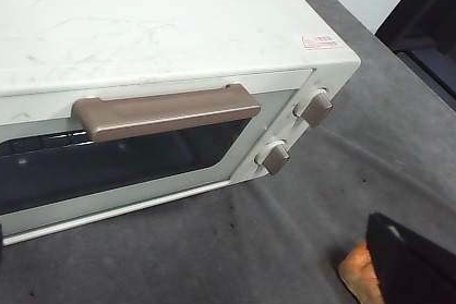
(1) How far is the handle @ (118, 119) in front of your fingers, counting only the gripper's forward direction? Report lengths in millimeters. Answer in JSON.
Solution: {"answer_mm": 163}
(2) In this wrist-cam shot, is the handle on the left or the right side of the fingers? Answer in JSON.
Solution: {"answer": "left"}
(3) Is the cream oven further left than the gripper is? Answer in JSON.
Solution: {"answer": true}
